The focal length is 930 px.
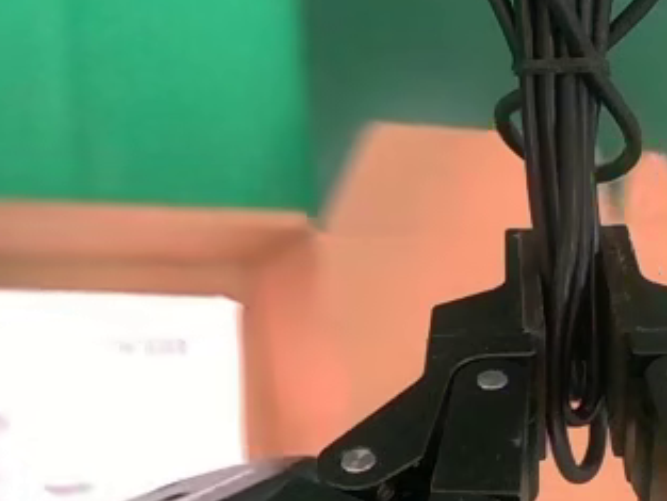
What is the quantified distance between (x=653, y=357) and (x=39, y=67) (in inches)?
14.15

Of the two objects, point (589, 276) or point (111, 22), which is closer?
point (589, 276)

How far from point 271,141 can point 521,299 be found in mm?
340

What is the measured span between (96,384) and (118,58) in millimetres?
147

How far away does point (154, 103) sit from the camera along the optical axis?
440 millimetres

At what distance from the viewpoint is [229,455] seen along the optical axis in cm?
40.6

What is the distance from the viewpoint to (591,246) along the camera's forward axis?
0.134 metres

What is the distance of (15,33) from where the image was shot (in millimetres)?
420

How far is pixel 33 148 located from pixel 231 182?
8.4 centimetres

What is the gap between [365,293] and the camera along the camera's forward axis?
392 millimetres

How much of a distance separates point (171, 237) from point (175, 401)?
70mm

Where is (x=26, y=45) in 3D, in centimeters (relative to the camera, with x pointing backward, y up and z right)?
(-42.1, 8.6, -12.6)

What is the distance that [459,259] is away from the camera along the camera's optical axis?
0.417 meters

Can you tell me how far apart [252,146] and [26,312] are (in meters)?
0.129

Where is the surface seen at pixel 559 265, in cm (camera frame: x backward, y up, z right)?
(-13.4, -0.2, 3.3)

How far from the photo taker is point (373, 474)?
9.9cm

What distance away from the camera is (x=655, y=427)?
10.1 centimetres

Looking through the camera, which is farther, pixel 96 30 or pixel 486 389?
pixel 96 30

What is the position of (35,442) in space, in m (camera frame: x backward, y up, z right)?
(-0.372, -0.072, -0.108)

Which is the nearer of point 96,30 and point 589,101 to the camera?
point 589,101

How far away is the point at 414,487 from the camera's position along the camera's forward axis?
102 mm
